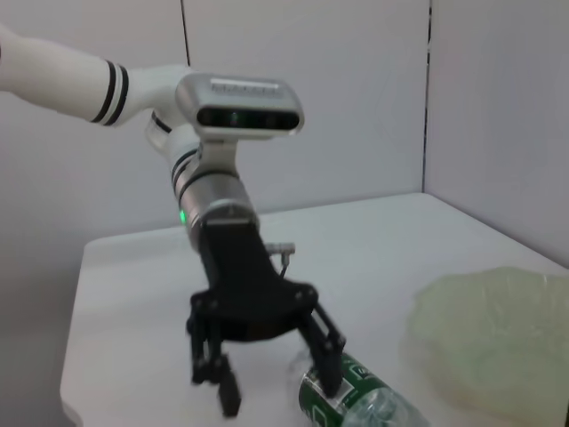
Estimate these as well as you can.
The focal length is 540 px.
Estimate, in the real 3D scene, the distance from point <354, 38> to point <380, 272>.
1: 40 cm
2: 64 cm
1: 40 cm
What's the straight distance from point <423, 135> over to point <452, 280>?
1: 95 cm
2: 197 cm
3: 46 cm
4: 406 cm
3: 46 cm
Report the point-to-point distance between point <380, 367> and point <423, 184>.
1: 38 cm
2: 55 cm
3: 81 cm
2: 55 cm
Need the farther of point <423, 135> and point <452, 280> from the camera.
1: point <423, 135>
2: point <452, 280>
1: point <423, 135>
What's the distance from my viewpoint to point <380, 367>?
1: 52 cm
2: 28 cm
1: 52 cm
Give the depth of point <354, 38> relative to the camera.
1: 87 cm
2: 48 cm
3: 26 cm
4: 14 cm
1: 87 cm
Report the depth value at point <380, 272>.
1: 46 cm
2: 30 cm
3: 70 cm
3: 70 cm
